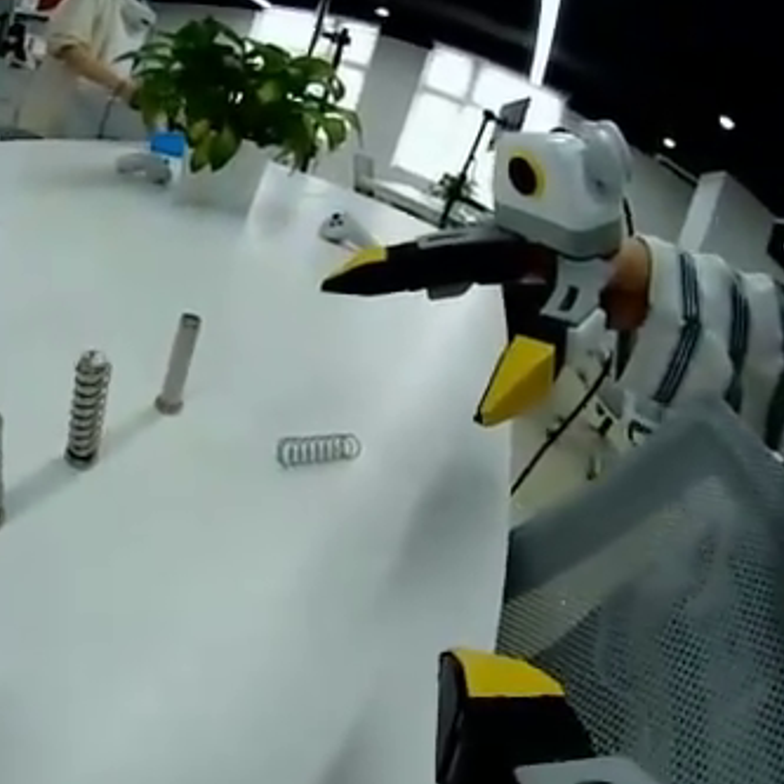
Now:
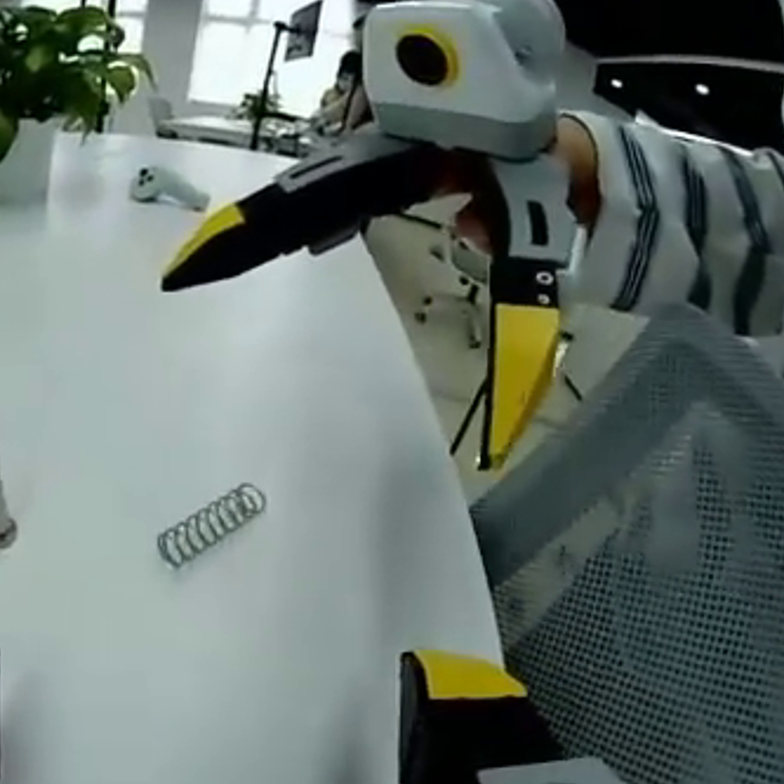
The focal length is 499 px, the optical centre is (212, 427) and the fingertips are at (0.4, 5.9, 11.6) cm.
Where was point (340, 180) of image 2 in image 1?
[459, 249]
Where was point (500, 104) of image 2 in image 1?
[567, 216]
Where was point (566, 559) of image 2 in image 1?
[568, 588]
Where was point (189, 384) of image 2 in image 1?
[329, 369]
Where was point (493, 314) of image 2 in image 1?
[510, 343]
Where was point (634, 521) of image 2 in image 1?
[629, 567]
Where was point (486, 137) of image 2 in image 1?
[556, 238]
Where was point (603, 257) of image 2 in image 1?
[648, 355]
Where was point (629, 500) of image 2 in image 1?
[632, 548]
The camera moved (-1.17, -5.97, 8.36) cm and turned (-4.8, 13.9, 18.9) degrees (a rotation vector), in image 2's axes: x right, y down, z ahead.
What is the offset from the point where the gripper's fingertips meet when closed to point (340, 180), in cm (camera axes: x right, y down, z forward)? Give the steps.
Same point in image 1: (459, 249)
Lens distortion: too large to triangulate
Estimated depth ≈ 19.5 cm
Right of the camera ≈ 5.6 cm
Down from the camera ≈ -10.9 cm
From the fingertips = (right, down, depth) - fingertips = (5.6, -10.9, 19.5) - (0.4, 5.9, 11.6) = (5.2, -16.8, 7.9) cm
Is that point where the fingertips would close? no
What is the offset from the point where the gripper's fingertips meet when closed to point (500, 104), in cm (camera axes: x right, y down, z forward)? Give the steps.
Same point in image 1: (567, 216)
Lens distortion: too large to triangulate
Estimated depth ≈ 13.3 cm
Right of the camera ≈ 10.7 cm
Down from the camera ≈ -12.0 cm
From the fingertips = (right, down, depth) - fingertips = (10.7, -12.0, 13.3) - (0.4, 5.9, 11.6) = (10.3, -17.9, 1.7) cm
Is that point where the fingertips would close? no
